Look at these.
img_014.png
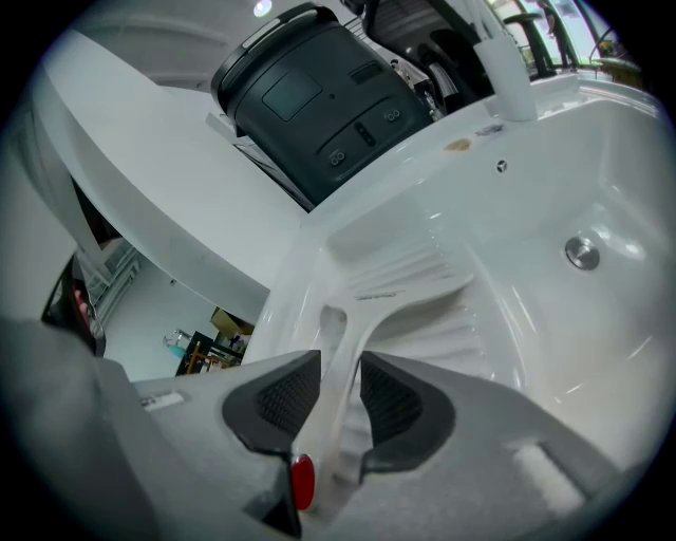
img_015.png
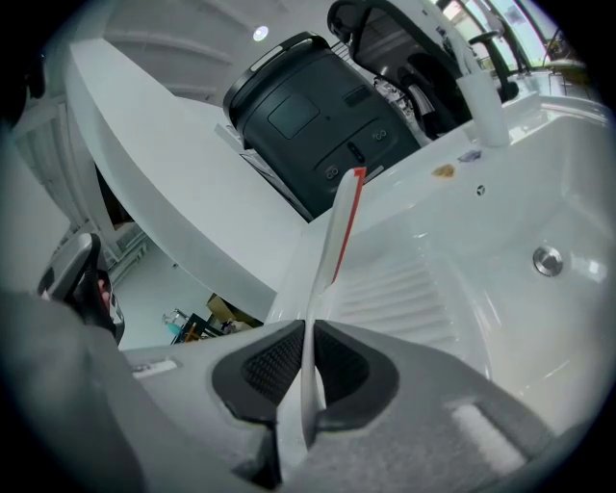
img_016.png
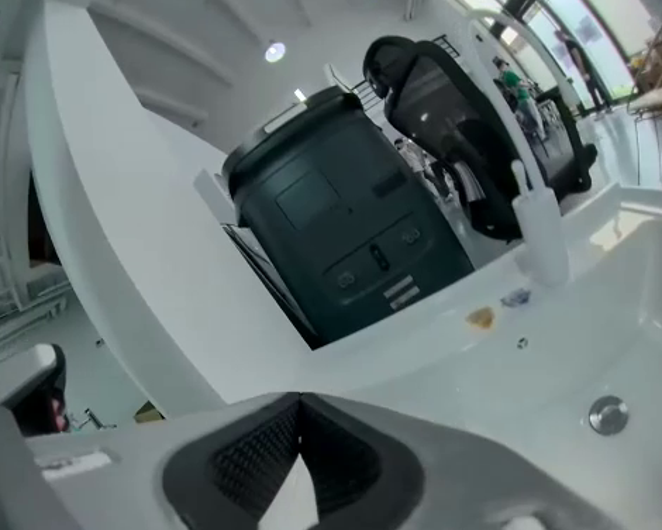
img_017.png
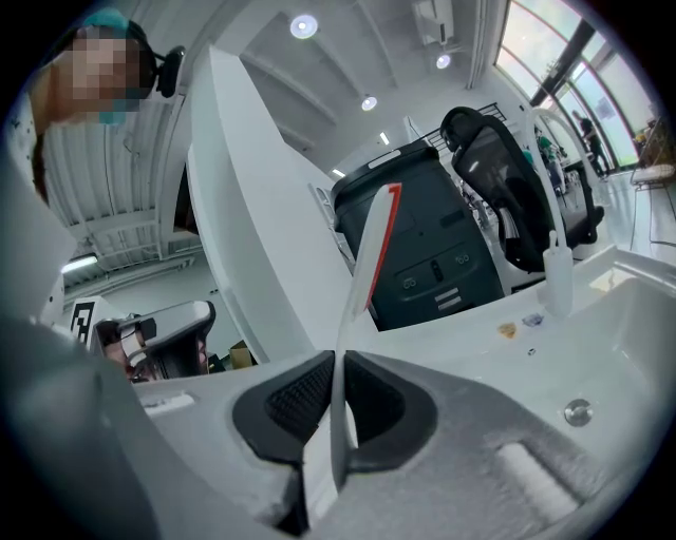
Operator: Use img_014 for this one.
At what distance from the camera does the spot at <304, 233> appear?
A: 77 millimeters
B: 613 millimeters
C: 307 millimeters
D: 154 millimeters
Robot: C
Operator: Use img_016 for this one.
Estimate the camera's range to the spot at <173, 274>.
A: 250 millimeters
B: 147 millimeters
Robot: A
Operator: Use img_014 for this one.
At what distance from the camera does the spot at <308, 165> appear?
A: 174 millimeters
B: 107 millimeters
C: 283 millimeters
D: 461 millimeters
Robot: D
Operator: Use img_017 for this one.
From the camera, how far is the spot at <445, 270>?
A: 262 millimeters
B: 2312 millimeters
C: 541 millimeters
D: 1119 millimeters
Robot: C
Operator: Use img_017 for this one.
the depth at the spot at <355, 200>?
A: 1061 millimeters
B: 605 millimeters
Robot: B
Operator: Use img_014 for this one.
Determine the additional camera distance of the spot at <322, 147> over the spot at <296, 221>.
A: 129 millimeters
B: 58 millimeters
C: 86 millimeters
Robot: C
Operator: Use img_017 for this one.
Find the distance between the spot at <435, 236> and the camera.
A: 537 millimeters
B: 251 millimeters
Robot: A
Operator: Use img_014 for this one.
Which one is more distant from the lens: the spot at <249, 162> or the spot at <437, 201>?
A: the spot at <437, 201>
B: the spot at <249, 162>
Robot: B
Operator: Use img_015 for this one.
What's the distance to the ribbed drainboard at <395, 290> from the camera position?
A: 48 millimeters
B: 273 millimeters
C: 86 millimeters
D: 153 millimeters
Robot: D
